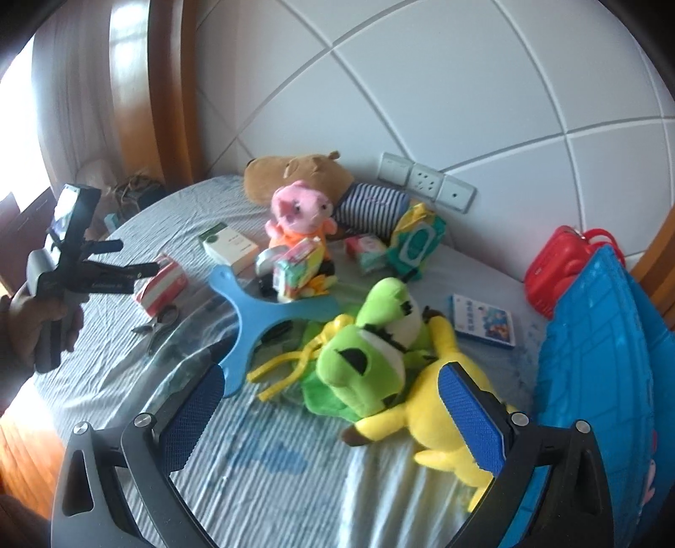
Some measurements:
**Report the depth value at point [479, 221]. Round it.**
About 24 in

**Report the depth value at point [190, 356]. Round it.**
About 15 in

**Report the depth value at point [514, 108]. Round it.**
About 14 in

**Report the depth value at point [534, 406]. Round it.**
About 14 in

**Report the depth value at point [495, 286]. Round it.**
About 23 in

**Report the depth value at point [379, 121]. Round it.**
About 21 in

